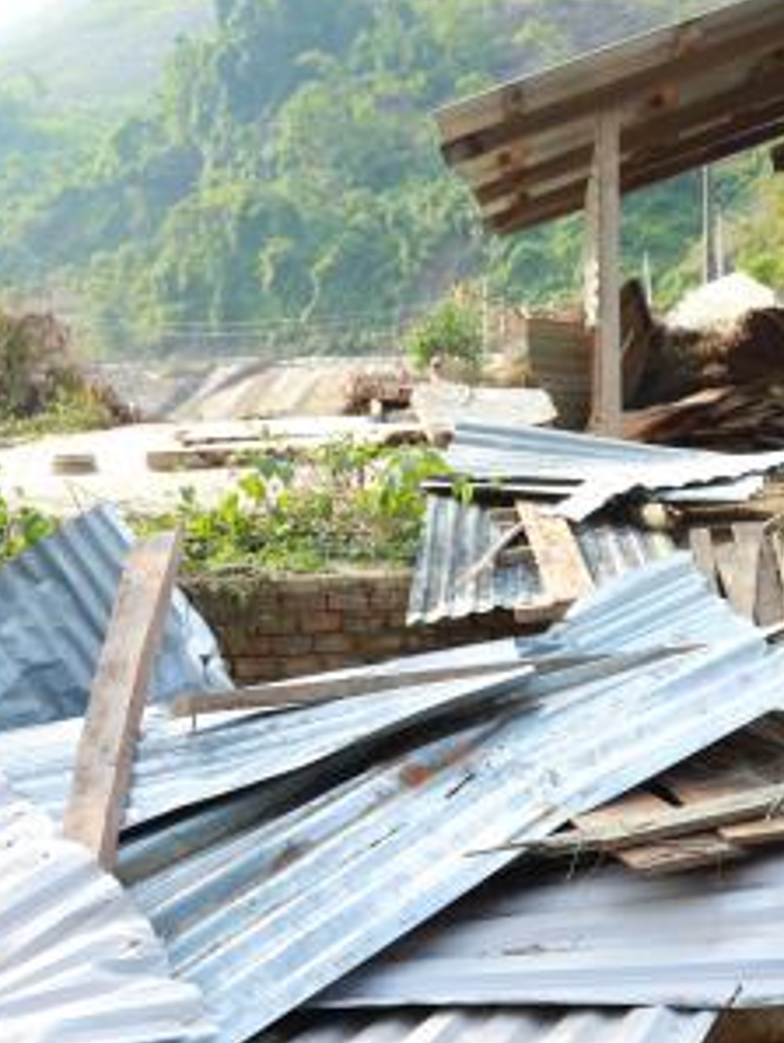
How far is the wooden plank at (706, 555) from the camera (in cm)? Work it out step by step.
Endpoints: (703, 526), (719, 592)
True size ~ 28.0 cm
Size in pixels = sqrt((719 - 703)**2 + (592 - 526)**2) = 68 px
Focal length ~ 1720 px
Depth = focal length * true size / size in pixels = 1720 * 28.0 / 68 = 708.2 cm
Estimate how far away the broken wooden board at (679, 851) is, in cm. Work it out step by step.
Endpoints: (621, 864), (739, 846)
True size ~ 24.4 cm
Size in pixels = sqrt((739 - 621)**2 + (864 - 846)**2) = 119 px
Depth = focal length * true size / size in pixels = 1720 * 24.4 / 119 = 352.7 cm
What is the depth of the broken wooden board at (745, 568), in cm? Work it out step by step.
Endpoints: (745, 522), (759, 624)
True size ~ 40.8 cm
Size in pixels = sqrt((759 - 745)**2 + (624 - 522)**2) = 103 px
Depth = focal length * true size / size in pixels = 1720 * 40.8 / 103 = 681.3 cm
